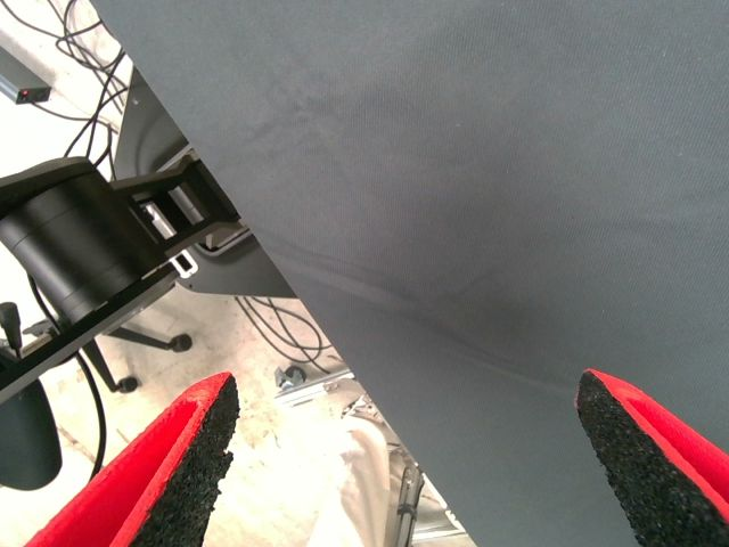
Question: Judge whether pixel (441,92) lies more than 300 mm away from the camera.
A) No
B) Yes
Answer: A)

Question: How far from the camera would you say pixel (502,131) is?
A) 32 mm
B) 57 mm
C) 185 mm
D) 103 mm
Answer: C)

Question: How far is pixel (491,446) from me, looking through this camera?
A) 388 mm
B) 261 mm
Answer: B)

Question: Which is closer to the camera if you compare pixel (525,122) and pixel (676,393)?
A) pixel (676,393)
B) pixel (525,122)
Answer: B)

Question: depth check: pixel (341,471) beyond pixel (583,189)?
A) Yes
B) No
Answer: A)

